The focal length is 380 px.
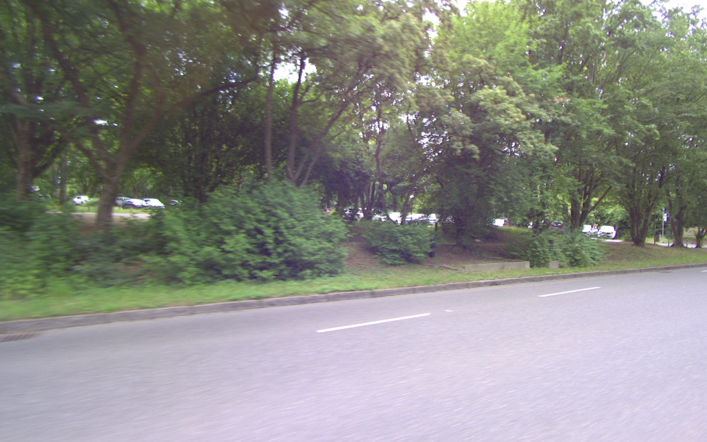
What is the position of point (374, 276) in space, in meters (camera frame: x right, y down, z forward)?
(0.57, 1.45, 10.23)

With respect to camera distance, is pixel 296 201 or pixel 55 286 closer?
pixel 55 286

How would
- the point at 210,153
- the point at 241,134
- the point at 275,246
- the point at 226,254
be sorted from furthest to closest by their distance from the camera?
the point at 241,134, the point at 210,153, the point at 275,246, the point at 226,254

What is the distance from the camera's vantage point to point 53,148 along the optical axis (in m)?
19.9

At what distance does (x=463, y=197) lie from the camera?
16238 millimetres

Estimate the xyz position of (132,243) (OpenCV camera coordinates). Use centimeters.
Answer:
(-570, 55, 989)

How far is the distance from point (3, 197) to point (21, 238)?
122cm

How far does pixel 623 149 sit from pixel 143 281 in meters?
25.4

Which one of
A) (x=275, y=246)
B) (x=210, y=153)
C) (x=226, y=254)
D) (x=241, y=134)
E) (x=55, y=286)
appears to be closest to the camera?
(x=55, y=286)

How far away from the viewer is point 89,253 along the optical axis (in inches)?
355

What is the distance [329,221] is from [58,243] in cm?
693

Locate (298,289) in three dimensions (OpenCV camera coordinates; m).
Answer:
(-1.17, 1.41, 8.09)

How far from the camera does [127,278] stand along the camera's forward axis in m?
8.51

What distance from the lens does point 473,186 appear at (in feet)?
43.6

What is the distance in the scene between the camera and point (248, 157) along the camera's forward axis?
17.2m

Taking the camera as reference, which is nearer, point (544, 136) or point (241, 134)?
point (544, 136)

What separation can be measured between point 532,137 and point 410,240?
5134mm

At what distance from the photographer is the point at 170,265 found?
334 inches

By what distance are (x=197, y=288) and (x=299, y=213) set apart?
307cm

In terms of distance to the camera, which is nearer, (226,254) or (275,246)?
(226,254)

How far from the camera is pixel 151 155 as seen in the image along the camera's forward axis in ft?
52.0

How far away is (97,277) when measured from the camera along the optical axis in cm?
846

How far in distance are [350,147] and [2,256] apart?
556 inches
